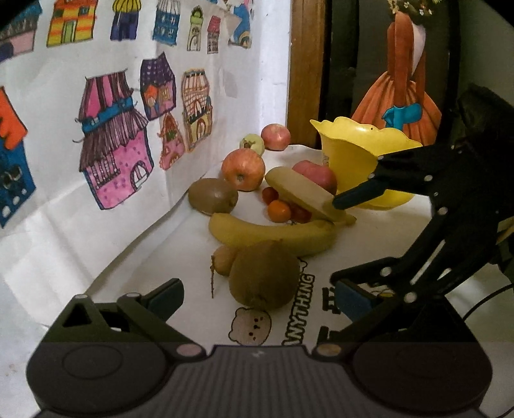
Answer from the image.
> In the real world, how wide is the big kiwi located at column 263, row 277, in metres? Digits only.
0.056
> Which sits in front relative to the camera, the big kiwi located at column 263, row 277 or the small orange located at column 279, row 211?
big kiwi
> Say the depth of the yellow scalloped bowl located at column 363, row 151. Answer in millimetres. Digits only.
268
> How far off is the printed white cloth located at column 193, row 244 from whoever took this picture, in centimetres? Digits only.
26.1
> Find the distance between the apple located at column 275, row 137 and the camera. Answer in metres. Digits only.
0.506
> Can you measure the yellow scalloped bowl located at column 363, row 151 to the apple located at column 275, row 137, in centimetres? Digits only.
27.4
